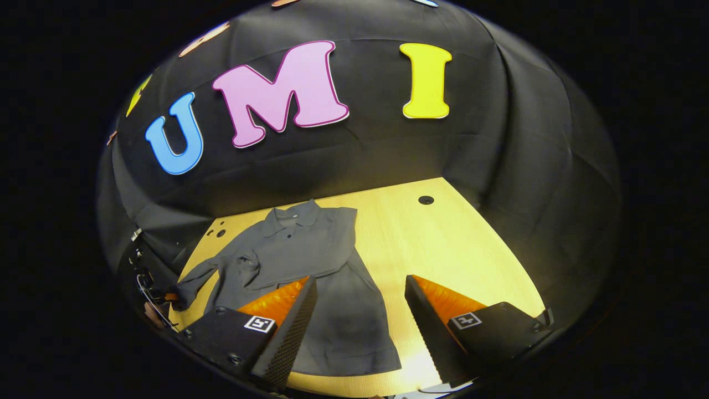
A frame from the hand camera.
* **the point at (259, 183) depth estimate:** 594 millimeters.
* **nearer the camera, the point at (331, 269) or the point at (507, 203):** The point at (331, 269).
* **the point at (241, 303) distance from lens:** 327 millimeters.
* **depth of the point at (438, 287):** 110 millimeters.
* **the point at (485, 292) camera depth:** 277 millimeters.
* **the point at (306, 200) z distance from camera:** 709 millimeters.
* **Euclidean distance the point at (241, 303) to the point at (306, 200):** 503 millimeters.
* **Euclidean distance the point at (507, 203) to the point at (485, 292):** 535 millimeters.
